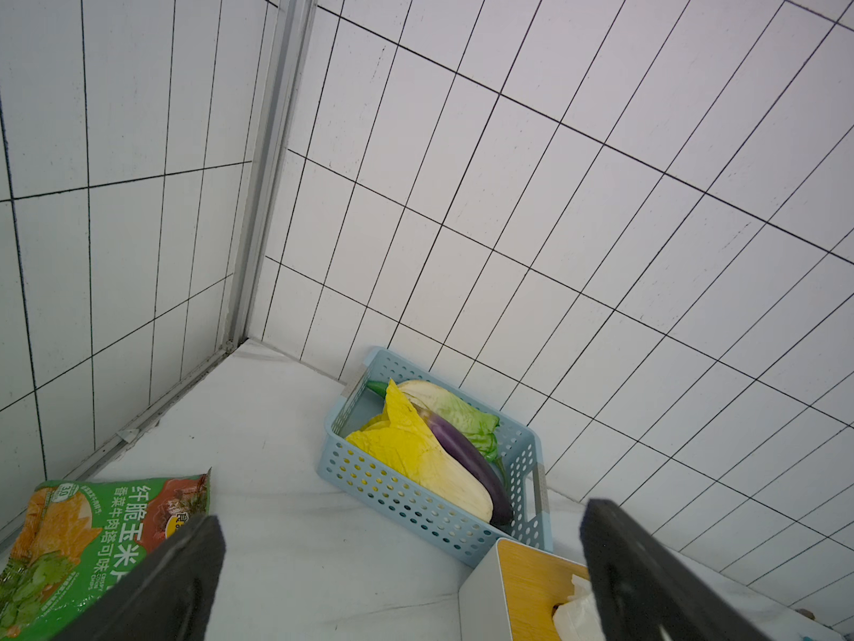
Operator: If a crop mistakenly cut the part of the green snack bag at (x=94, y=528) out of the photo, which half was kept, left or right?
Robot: right
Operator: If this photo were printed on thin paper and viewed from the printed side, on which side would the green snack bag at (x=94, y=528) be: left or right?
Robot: left
